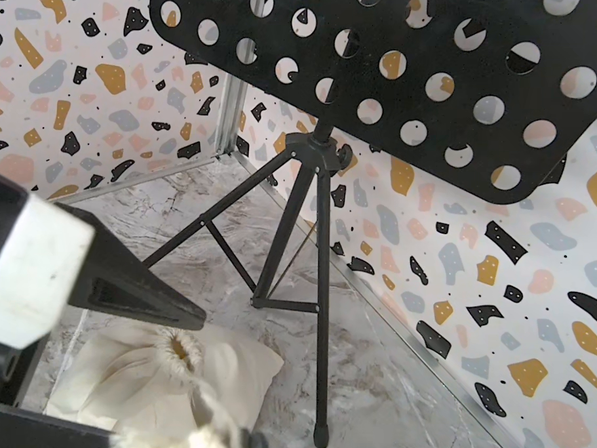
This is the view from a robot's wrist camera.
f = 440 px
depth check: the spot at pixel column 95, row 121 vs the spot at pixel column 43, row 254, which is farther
spot at pixel column 95, row 121
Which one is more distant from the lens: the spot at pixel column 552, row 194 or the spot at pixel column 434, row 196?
spot at pixel column 434, row 196
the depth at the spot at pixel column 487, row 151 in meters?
0.41
